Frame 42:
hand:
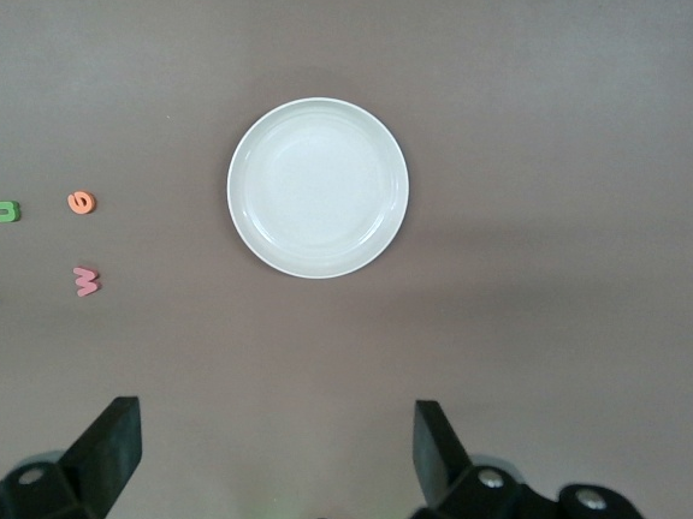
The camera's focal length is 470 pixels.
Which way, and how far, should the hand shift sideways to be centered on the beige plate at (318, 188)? About 0.8 inches to the right, I think.
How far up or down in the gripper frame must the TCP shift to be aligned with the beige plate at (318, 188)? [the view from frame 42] It's 3.0 inches up.
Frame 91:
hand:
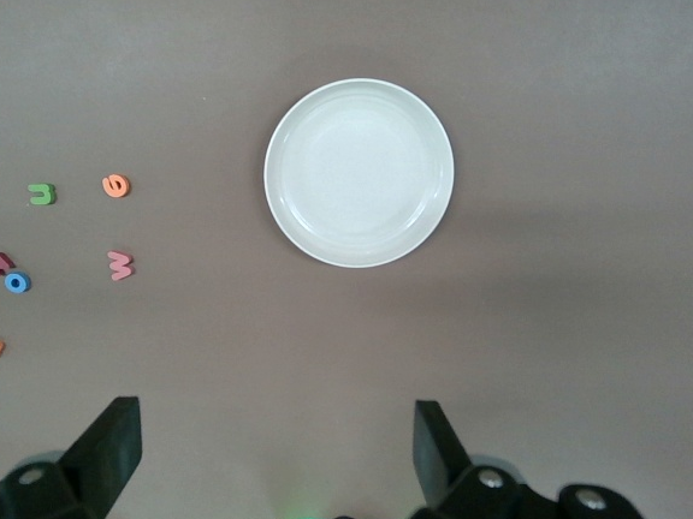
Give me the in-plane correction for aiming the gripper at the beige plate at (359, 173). 2.6 inches to the right and 3.6 inches up.
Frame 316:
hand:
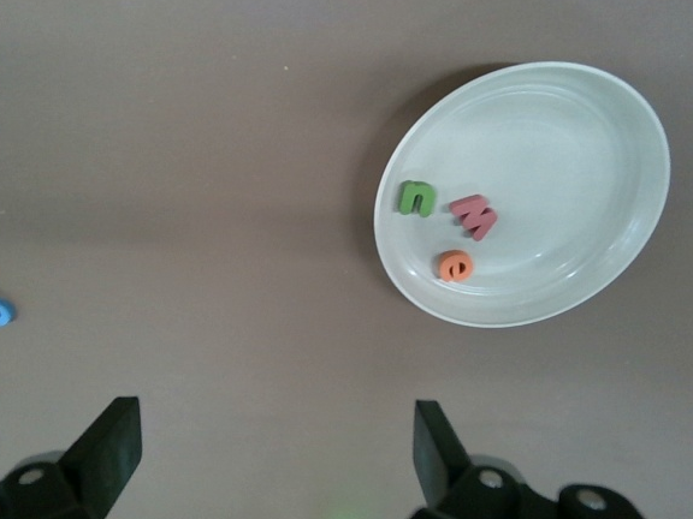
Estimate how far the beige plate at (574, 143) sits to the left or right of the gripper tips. Roughly 7.5 inches to the right for the beige plate at (574, 143).
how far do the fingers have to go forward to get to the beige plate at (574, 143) Roughly 6.5 inches.
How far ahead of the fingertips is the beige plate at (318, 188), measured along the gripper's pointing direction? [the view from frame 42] It's 14.8 inches.
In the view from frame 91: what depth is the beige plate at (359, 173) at 19.9 inches, roughly.
